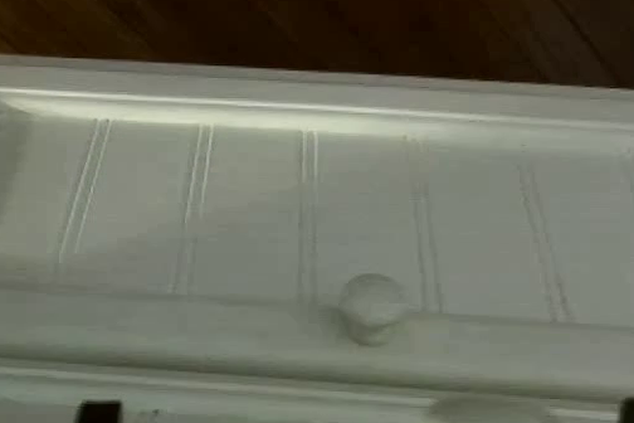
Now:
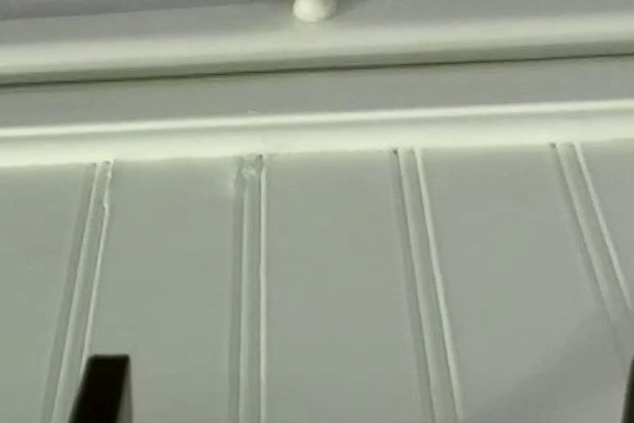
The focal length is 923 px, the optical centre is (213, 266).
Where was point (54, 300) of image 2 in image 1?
out of view
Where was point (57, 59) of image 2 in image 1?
[107, 349]
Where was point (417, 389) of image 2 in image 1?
out of view
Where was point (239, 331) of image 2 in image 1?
out of view
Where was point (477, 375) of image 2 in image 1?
out of view
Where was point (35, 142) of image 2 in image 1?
out of view
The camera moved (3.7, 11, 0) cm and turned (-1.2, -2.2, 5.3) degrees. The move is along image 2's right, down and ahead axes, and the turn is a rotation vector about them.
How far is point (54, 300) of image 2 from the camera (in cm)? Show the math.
Match in image 1: out of view, so can't triangulate
Depth ≈ 30.9 cm
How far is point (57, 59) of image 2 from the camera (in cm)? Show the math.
Match in image 1: (107, 349)
Lens distortion: small
With the camera's turn undone = (107, 349) rotated by (1.2, 2.2, -5.3) degrees = (150, 337)
Shift in y = 337 - 59 = 278 px
Pixels from centre = 337 - 266 = 71 px
Depth = (focal length × move down - pixels from centre × move ahead) / shift = (923 × 11 - 71 × 0) / 278 = (10153 - 0) / 278 = 10153 / 278 = 36.5 cm
